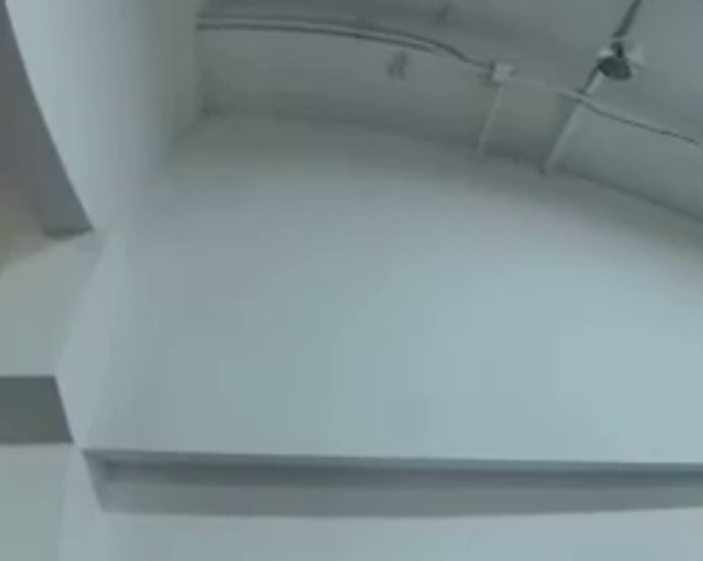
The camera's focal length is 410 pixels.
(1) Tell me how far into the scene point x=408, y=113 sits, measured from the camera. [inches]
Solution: 84.7 in
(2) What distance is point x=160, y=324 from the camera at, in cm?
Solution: 146.5 cm
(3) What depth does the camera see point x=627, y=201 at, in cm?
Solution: 206.7 cm
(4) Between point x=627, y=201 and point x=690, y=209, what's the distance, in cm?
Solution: 48.6 cm
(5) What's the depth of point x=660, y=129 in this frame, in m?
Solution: 1.783 m
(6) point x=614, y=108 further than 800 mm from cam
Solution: yes
